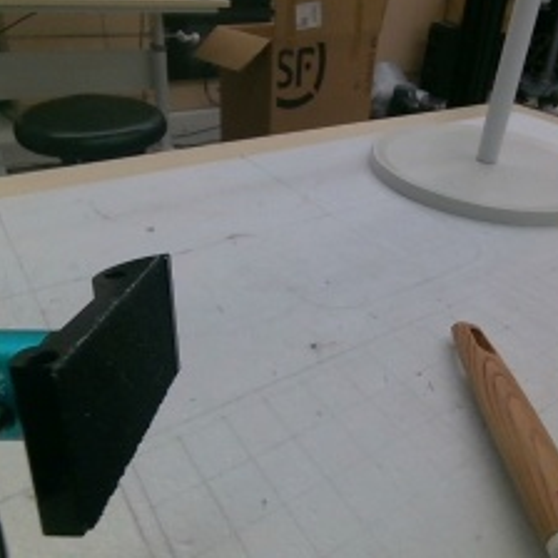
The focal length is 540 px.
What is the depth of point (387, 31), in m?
3.200
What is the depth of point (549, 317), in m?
0.304
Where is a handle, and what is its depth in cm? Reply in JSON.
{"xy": [549, 489], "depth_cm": 18.3}
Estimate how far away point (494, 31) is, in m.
1.412
